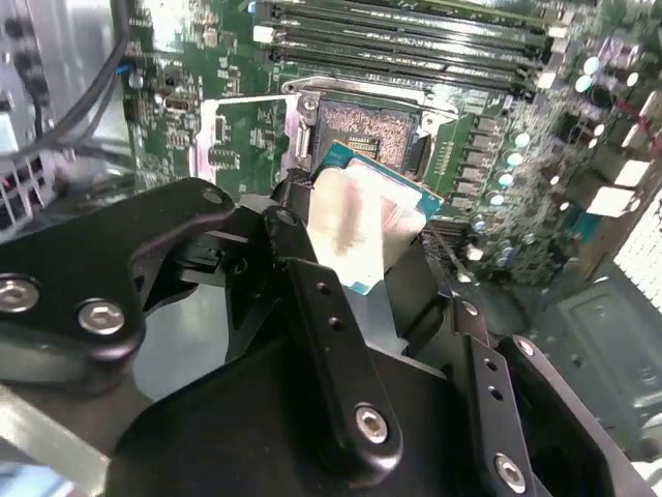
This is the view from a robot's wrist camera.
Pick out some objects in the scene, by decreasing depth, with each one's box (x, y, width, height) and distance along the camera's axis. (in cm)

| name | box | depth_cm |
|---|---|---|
| black cable | [74, 145, 59, 25] | 27.6 |
| black cable | [59, 75, 60, 75] | 26.5 |
| black cable | [17, 68, 26, 71] | 24.6 |
| green computer motherboard | [125, 0, 537, 284] | 24.3 |
| black cable | [0, 0, 129, 162] | 19.3 |

